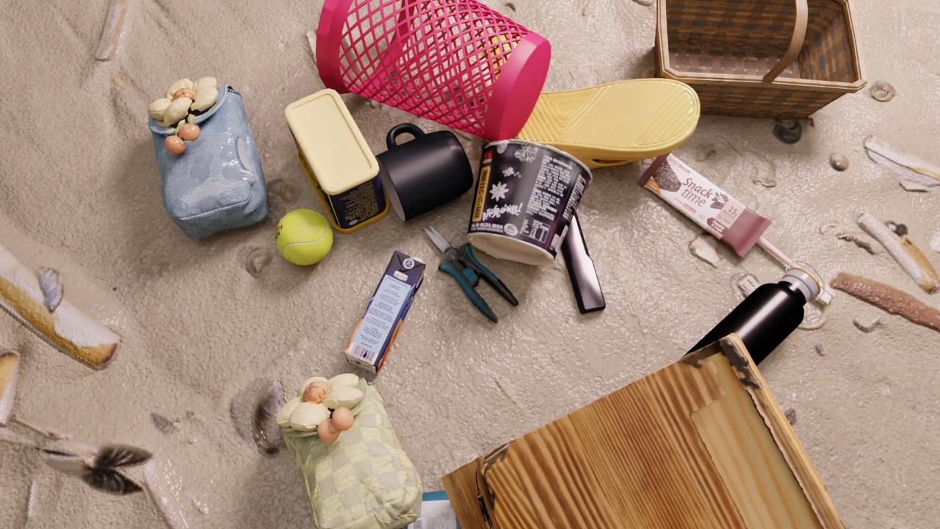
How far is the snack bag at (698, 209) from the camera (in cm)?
83.0
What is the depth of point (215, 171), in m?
0.731
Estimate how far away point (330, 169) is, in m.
0.759
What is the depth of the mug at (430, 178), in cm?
81.2
